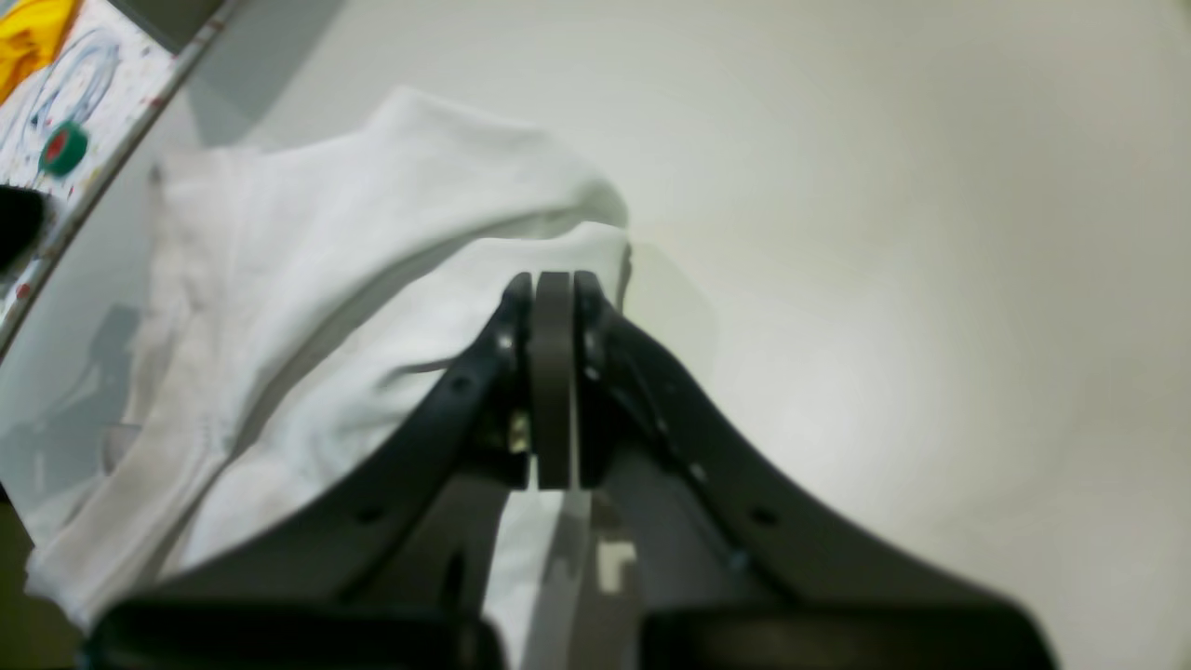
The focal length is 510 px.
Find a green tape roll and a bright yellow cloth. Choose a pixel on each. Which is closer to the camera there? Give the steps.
Green tape roll: at (63, 150), depth ≈ 41.5 cm
Bright yellow cloth: at (34, 33), depth ≈ 47.6 cm
Depths: 41.5 < 47.6
Closer to the camera: green tape roll
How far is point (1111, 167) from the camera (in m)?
0.210
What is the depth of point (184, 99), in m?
0.394
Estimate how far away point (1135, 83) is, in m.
0.219
